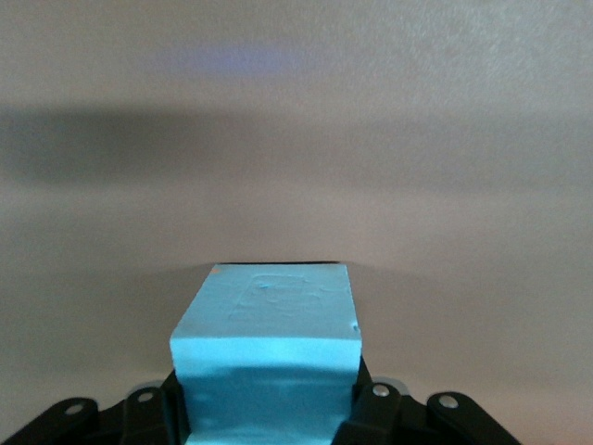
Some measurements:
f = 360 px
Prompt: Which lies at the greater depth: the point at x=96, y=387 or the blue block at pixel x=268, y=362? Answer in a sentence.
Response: Checking the point at x=96, y=387 against the blue block at pixel x=268, y=362, the farther from the camera turns out to be the point at x=96, y=387.

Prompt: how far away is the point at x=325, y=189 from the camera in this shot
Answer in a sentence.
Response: The range from the camera to the point at x=325, y=189 is 15.7 centimetres.

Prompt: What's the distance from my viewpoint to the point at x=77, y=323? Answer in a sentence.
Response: The distance between the camera and the point at x=77, y=323 comes out to 18.1 centimetres.

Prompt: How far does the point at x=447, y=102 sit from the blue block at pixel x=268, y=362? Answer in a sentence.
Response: The distance from the blue block at pixel x=268, y=362 to the point at x=447, y=102 is 11.9 centimetres.

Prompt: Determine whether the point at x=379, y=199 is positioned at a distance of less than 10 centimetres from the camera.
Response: No.

